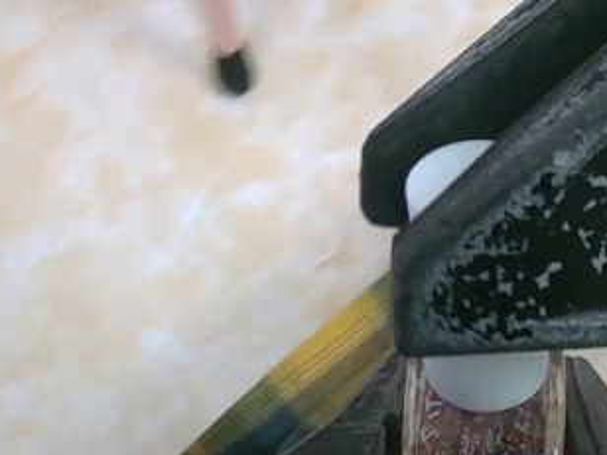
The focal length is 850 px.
Question: How far away from the viewer does the spot at column 602, row 390 sit? [cm] Round it.
Answer: 12 cm

Question: What's the camera depth reading for the spot at column 288, row 390? [cm] Round it.
Answer: 36 cm

Question: Can you estimate how far the spot at column 288, row 390 is from the spot at column 56, row 144? [cm] Round it.
Answer: 19 cm

Question: Quick sanity check: the spot at column 32, row 44 more than 84 cm out from the camera? Write 1 for yes and 0 for no.
Answer: 0

Question: As seen in the photo, which lies farther from the camera: the spot at column 56, row 144 or the spot at column 546, row 227?
Answer: The spot at column 56, row 144

Question: camera to the spot at column 154, row 38 distance pls
[cm] Round it.
Answer: 50 cm

